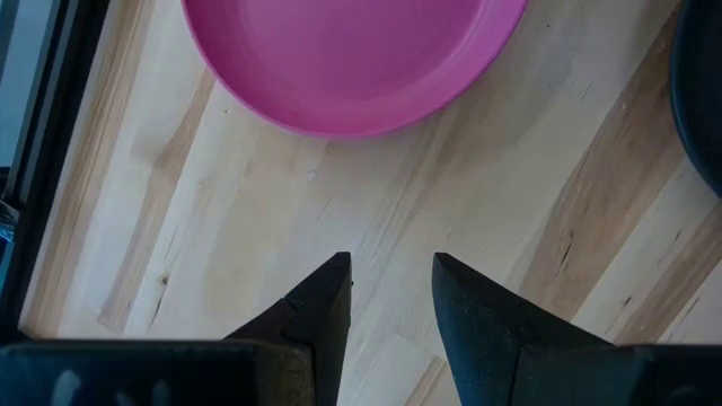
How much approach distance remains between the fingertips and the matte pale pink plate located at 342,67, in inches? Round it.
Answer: ~5 in
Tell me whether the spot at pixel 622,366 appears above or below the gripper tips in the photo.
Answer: below
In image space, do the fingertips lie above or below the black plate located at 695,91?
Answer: below
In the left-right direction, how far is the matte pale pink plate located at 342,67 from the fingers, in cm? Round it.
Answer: left by 2 cm
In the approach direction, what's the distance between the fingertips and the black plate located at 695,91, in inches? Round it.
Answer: ~3 in
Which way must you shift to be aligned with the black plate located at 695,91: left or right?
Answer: right
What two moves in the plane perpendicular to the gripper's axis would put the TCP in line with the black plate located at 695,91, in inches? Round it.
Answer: right by 6 in, then up by 2 in
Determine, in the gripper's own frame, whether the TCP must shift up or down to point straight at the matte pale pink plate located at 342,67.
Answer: up
